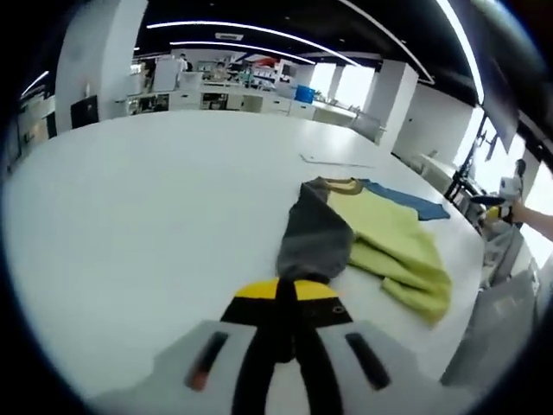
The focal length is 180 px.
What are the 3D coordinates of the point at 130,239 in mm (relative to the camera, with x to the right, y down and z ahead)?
(-211, 52, 181)

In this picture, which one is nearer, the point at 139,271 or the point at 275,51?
the point at 139,271

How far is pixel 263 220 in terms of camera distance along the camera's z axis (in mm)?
280

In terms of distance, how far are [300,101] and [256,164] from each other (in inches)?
94.54

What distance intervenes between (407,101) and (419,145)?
1.27 m

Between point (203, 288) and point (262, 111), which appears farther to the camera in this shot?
point (262, 111)

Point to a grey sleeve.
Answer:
(313, 238)

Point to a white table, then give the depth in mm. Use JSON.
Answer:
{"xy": [130, 225], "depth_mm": 198}

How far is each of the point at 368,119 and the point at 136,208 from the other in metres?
3.24

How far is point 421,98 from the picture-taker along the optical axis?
342.4 centimetres

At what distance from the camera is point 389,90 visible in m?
3.28

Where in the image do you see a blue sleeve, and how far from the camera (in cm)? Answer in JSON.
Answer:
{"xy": [406, 199], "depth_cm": 47.4}

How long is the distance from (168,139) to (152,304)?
48.2cm

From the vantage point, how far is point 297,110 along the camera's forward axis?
91.89 inches

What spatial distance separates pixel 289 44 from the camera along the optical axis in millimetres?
4926

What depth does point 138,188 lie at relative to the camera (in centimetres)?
26.0

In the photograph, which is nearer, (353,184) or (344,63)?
(353,184)

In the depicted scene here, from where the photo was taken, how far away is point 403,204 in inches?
17.17

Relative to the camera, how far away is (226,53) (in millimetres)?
4547

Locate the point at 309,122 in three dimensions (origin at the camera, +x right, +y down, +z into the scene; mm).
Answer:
(154, -474, 1011)
